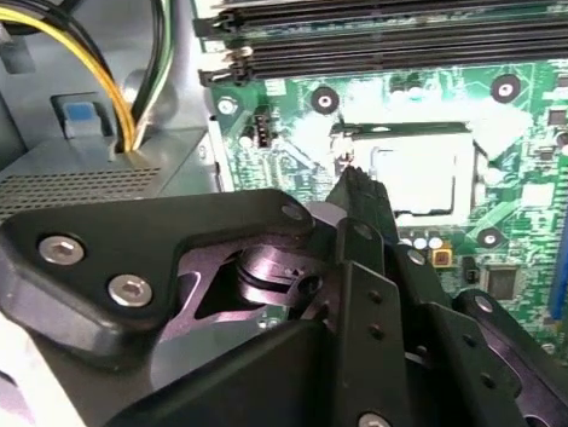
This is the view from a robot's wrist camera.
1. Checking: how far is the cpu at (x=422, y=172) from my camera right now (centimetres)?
around 21.3 centimetres
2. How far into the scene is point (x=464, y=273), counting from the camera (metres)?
around 0.244 metres
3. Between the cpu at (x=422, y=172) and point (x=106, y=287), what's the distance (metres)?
around 0.169 metres
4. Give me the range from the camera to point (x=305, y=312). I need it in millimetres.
around 104 millimetres
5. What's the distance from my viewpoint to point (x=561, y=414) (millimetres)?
around 88 millimetres
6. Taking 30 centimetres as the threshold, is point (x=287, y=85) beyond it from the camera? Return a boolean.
false
